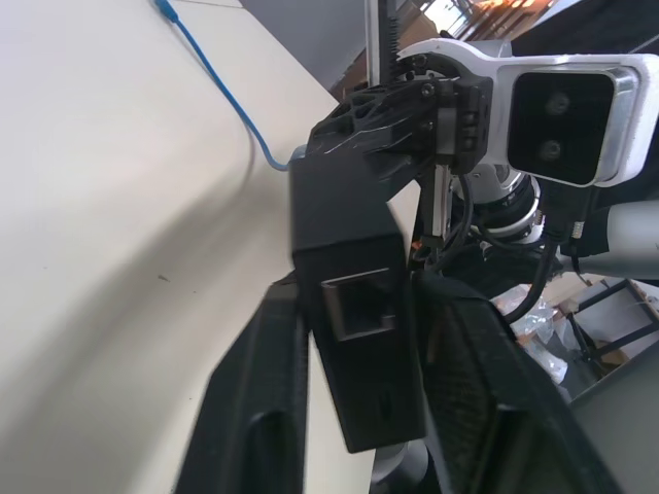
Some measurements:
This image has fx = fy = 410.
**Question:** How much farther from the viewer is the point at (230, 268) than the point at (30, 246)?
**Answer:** 8.1 centimeters

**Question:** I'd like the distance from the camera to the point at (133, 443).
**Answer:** 16.5 centimeters

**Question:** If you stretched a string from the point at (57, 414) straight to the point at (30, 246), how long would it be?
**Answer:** 7.8 centimeters

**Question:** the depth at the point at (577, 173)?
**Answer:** 14.2 centimeters

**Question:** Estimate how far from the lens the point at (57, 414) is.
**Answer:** 15.3 centimeters

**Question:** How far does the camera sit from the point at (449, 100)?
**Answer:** 15.4 centimeters

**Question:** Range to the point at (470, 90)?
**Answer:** 15.0 centimeters

